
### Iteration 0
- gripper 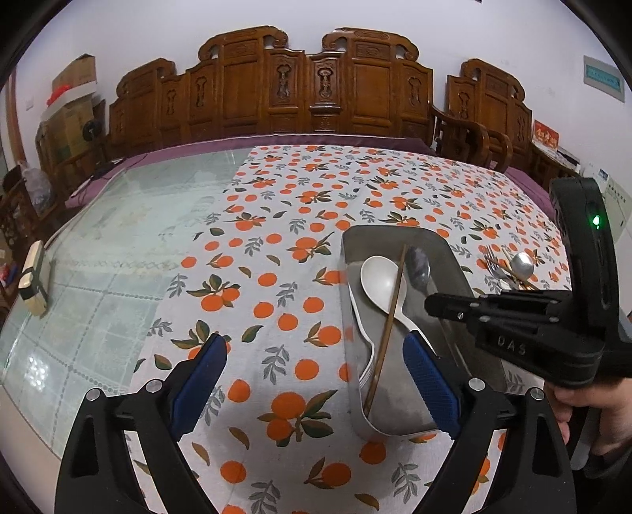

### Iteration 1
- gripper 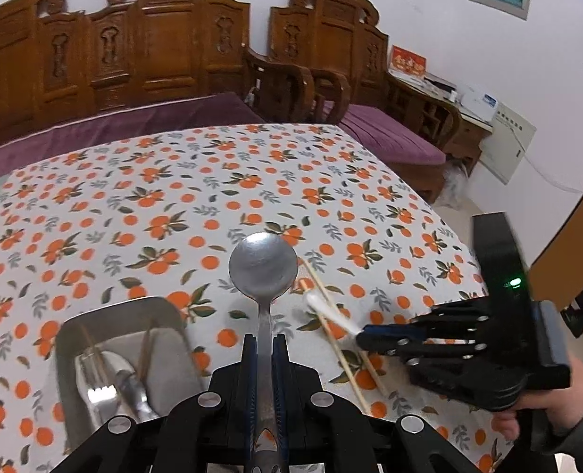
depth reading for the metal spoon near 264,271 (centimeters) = 16
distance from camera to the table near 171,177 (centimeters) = 46
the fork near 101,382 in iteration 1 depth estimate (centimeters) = 19
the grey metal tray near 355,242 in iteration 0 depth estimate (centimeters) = 26
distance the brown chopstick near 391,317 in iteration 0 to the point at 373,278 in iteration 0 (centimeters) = 4
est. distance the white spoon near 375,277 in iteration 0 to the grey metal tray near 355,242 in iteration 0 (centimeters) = 5
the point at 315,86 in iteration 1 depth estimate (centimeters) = 93
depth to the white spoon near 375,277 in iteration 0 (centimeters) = 25
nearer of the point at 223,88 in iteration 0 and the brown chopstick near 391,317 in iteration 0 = brown chopstick near 391,317 in iteration 0
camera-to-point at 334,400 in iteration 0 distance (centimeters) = 18
